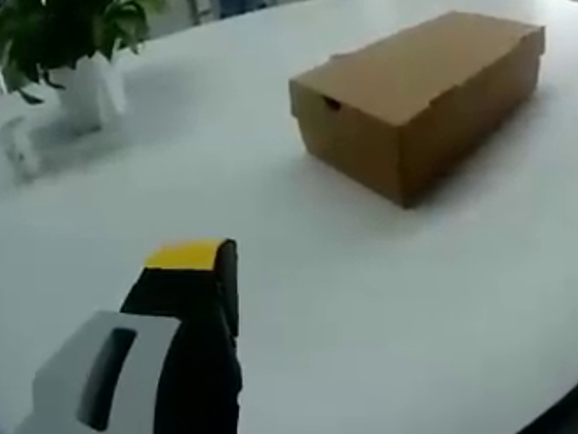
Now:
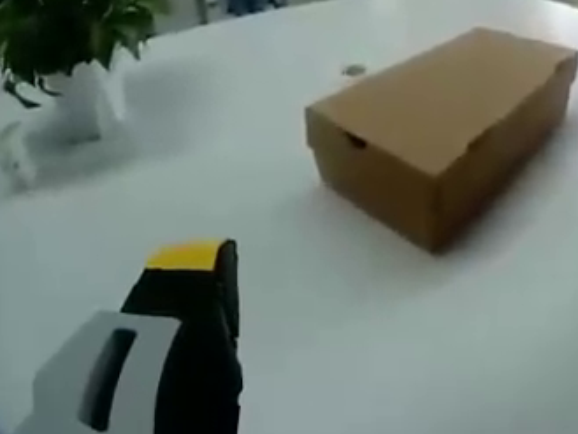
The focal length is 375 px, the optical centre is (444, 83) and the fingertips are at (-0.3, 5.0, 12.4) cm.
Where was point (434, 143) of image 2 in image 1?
[401, 104]
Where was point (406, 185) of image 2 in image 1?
[376, 143]
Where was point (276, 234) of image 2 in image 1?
[264, 199]
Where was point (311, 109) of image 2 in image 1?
[295, 81]
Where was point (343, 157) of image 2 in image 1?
[322, 122]
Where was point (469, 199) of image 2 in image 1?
[438, 159]
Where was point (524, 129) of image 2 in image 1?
[491, 94]
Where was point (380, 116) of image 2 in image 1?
[354, 81]
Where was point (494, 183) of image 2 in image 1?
[463, 146]
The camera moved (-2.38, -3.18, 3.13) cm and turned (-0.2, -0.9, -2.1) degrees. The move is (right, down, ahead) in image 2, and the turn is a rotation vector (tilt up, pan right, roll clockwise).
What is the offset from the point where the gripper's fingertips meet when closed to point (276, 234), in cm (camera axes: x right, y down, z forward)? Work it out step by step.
In image 1: (264, 199)
Lens distortion: too large to triangulate
Depth ≈ 29.7 cm
Right of the camera ≈ -15.3 cm
Down from the camera ≈ 13.8 cm
From the fingertips = (right, down, depth) − fingertips = (-15.3, 13.8, 29.7) − (-0.3, 5.0, 12.4) = (-15.0, 8.8, 17.3) cm
Is that point where the fingertips would close? no
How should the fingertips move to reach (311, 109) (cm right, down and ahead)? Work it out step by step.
In image 1: (295, 81)
Lens distortion: small
Without the rotation = (295, 81) rotated by (0.2, 0.9, 2.1) degrees = (302, 74)
Parallax in y = 74 − 109 = -35 px
Pixels from centre = 74 − 83 = -9 px
Depth = (focal length × move down − pixels from centre × move ahead) / parallax = (375 × (-3.18) − (-9) × 3.13) / (-35) = (-1192.5 − (-28.17)) / (-35) = -1164.33 / (-35) = 33.3 cm
Right of the camera ≈ -12.4 cm
Down from the camera ≈ 2.4 cm
From the fingertips = (right, down, depth) − fingertips = (-12.4, 2.4, 33.3) − (-0.3, 5.0, 12.4) = (-12.1, -2.6, 20.9) cm
Is that point where the fingertips would close? no
